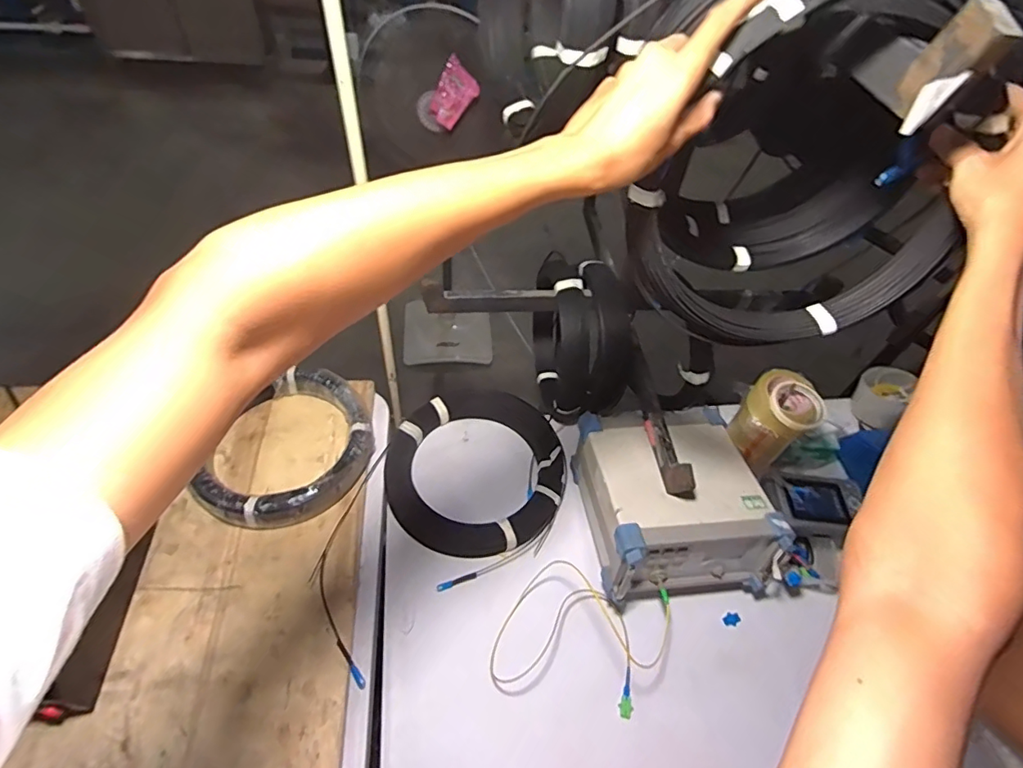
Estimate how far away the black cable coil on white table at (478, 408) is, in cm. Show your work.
Endpoints: (383, 474), (566, 474)
Physical span ≈ 34.3 cm
Span in pixels = 566 - 383 = 183 px
Focal length ≈ 520 px
Depth = focal length · physical span / span in pixels = 520 · 34.3 / 183 = 97.5 cm
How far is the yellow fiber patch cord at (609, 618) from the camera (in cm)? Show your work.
Endpoints: (504, 618), (660, 664)
Physical span ≈ 25.7 cm
Span in pixels = √((660 - 504)² + (664 - 618)²) = 163 px
Depth = focal length · physical span / span in pixels = 520 · 25.7 / 163 = 82.0 cm
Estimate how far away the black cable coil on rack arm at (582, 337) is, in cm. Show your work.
Endpoints: (558, 252), (558, 422)
Physical span ≈ 34.7 cm
Span in pixels = 422 - 252 = 170 px
Depth = focal length · physical span / span in pixels = 520 · 34.7 / 170 = 106.1 cm
